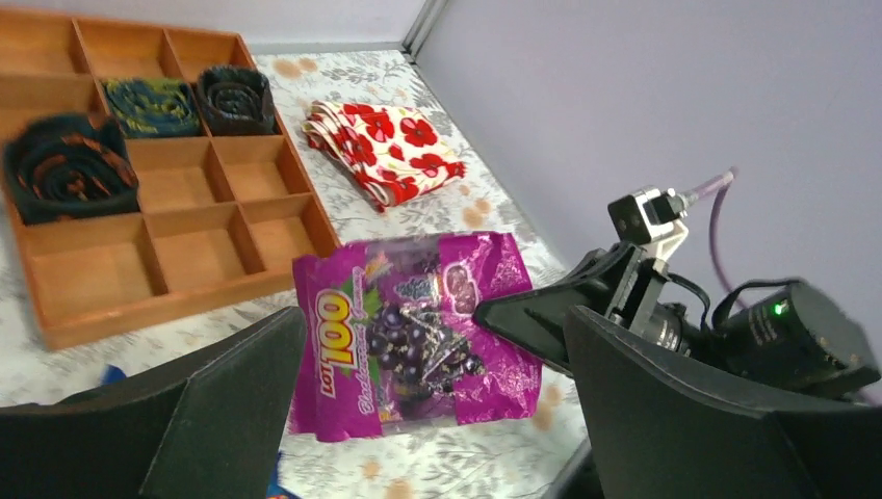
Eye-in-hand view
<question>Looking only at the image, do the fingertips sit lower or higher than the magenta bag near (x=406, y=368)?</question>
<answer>The fingertips are higher in the image.</answer>
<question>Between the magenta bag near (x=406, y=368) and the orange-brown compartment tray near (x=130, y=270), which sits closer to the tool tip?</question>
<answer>Go with the magenta bag.</answer>
